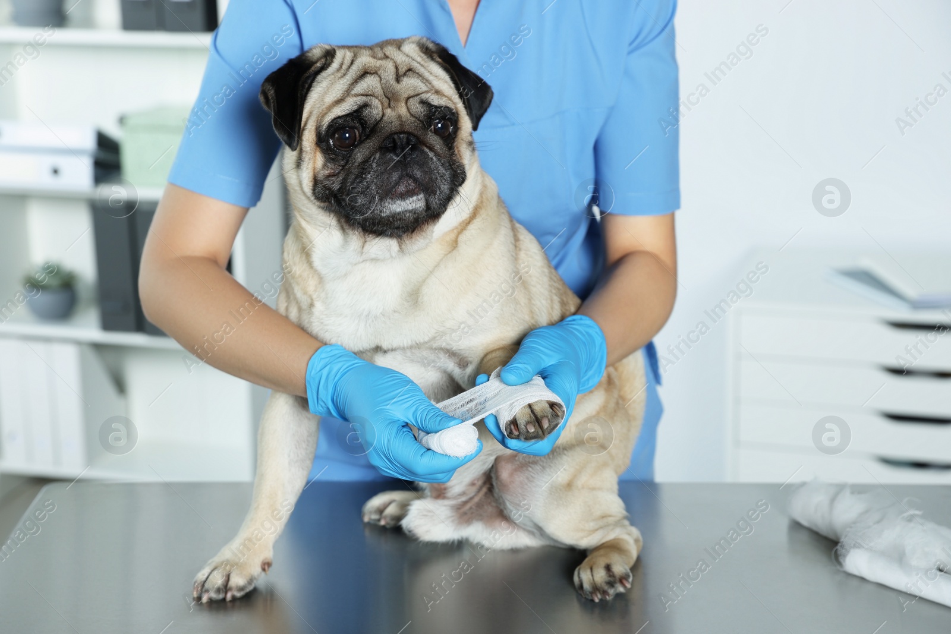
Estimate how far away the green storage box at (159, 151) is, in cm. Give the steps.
Endpoints: (154, 107), (154, 186)
Real span ≈ 30.2 cm
Span in the image = 186 - 107 = 79 px
Focal length ≈ 830 px
Distance from the camera = focal length * real span / span in the image = 830 * 30.2 / 79 = 317.3 cm
